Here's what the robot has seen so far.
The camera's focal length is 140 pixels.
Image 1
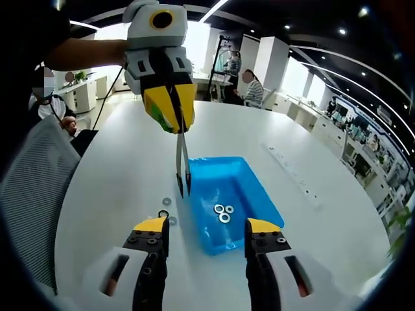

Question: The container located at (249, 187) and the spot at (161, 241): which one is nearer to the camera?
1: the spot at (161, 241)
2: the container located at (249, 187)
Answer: 1

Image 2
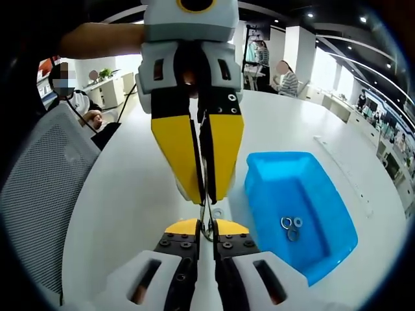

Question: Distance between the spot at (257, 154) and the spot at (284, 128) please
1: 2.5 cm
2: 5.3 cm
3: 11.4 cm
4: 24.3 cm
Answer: 4

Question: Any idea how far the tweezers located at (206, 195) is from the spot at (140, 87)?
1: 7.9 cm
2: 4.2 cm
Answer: 1

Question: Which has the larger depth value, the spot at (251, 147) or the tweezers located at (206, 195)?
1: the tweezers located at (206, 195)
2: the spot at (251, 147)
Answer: 2

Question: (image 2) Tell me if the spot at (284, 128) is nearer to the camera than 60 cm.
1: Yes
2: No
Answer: 1

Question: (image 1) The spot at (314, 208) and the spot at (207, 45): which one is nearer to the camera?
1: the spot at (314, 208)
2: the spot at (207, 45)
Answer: 1

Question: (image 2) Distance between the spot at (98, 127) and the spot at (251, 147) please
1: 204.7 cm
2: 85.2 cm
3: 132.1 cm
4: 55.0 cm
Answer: 2

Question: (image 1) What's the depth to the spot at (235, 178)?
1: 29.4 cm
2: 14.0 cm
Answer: 1

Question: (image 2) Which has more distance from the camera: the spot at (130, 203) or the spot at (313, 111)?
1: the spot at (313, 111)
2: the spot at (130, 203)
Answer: 1

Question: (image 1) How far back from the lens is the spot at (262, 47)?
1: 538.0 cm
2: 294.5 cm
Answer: 2

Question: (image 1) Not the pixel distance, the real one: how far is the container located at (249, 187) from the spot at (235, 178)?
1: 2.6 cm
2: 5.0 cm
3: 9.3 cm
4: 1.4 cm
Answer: 2

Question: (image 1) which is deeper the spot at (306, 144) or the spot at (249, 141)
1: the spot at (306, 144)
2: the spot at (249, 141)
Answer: 1

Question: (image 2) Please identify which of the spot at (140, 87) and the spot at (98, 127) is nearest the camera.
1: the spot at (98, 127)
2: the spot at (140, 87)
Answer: 2

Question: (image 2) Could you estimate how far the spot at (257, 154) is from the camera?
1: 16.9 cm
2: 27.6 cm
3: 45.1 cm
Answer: 1

